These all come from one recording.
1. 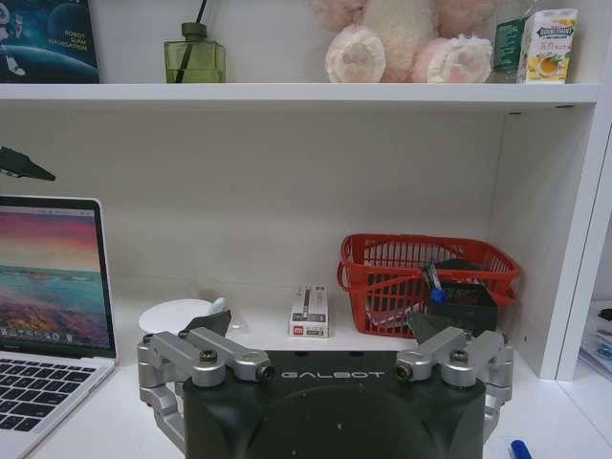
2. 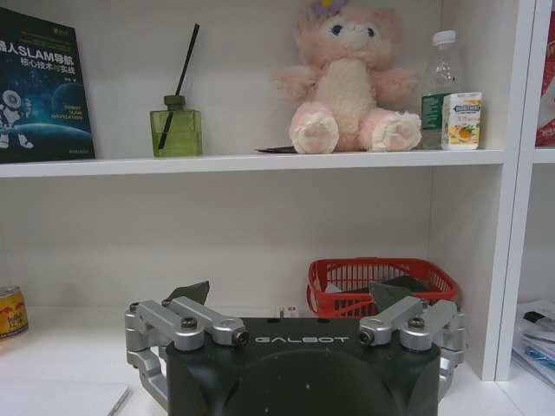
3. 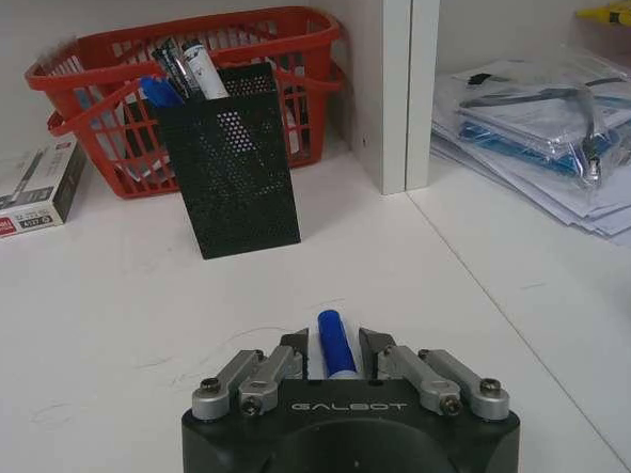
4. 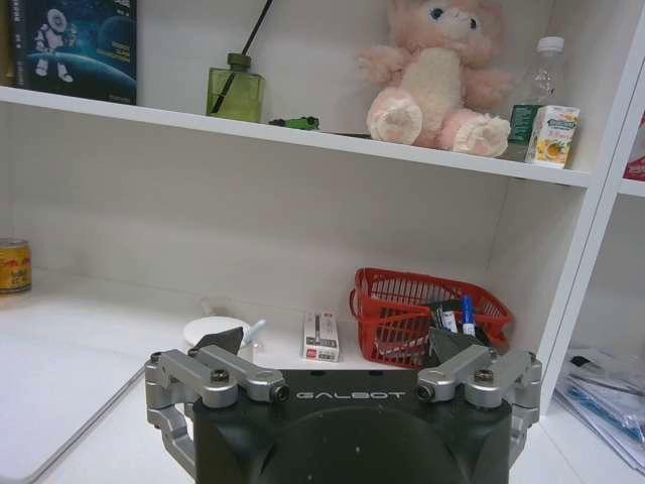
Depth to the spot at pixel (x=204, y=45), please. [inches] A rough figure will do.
28 inches
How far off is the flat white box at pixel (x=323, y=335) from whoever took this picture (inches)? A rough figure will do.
26 inches
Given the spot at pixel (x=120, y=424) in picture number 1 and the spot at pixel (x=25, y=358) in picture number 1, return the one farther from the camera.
The spot at pixel (x=25, y=358) in picture number 1
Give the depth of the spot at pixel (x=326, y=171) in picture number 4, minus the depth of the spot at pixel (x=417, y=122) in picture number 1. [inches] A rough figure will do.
4 inches
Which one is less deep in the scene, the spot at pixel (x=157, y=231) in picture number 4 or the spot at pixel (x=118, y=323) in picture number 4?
The spot at pixel (x=118, y=323) in picture number 4
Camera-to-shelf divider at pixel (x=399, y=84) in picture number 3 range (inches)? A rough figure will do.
12 inches
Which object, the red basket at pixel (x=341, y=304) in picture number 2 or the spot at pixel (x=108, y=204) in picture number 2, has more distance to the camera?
The spot at pixel (x=108, y=204) in picture number 2
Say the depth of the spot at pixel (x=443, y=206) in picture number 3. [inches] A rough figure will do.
13 inches
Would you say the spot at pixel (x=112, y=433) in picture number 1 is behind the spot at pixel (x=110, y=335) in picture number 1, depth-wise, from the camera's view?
No
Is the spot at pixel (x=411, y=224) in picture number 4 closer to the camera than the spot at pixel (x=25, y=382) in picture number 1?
No
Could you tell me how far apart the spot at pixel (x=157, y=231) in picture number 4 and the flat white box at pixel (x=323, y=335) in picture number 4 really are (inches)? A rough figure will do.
16 inches
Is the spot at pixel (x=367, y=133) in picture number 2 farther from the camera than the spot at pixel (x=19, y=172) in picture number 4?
No
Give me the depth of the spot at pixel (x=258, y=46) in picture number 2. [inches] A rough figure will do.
26 inches
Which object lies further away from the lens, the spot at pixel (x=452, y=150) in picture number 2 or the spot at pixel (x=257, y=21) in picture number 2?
The spot at pixel (x=257, y=21) in picture number 2
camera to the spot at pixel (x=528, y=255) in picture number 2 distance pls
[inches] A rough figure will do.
28 inches
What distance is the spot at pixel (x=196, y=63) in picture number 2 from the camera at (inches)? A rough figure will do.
27 inches
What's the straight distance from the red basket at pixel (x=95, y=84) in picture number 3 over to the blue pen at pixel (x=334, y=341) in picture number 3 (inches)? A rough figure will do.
10 inches
